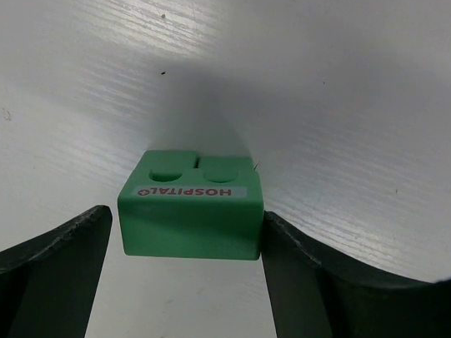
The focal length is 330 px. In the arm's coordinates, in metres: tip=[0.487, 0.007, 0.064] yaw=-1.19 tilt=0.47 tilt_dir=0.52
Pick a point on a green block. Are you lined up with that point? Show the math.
Green block: at (187, 205)
Where the gripper would land: (182, 215)
Offset right in the image ≈ 0.005 m
Offset up in the image ≈ 0.014 m
Image right, in the arm's axes = (cos(yaw), sin(yaw)) = (cos(-1.19), sin(-1.19)) = (0.372, -0.928)
Image up, in the arm's axes = (-sin(yaw), cos(yaw)) = (0.928, 0.372)
Move = offset right · image right + offset up · image up = 0.005 · (0.372, -0.928) + 0.014 · (0.928, 0.372) = (0.015, 0.001) m
Target = tip + move = (0.487, 0.007) + (0.015, 0.001) = (0.502, 0.008) m
Distance to move = √(0.015² + 0.001²) = 0.015 m
Lined up (within 0.02 m)? 0.015 < 0.02, so yes
